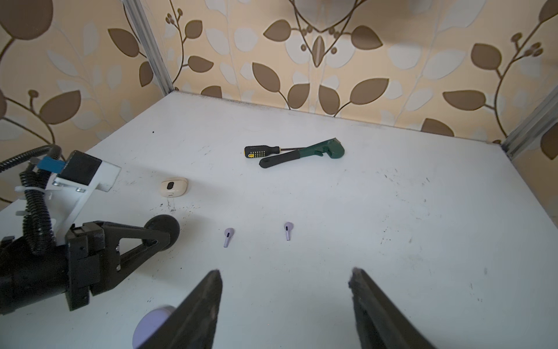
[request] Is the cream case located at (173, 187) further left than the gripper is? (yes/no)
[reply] yes
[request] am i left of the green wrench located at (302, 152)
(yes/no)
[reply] yes
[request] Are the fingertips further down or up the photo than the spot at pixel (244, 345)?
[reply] up
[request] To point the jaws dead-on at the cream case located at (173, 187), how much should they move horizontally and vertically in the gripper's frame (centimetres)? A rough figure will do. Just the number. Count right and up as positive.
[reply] [-24, -13]
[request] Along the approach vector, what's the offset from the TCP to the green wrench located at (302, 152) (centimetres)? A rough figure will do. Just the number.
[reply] 41
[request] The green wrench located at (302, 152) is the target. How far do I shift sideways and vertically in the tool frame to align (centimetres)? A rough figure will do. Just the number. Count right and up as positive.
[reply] [5, -11]
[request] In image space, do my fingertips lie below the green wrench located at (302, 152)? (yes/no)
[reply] yes
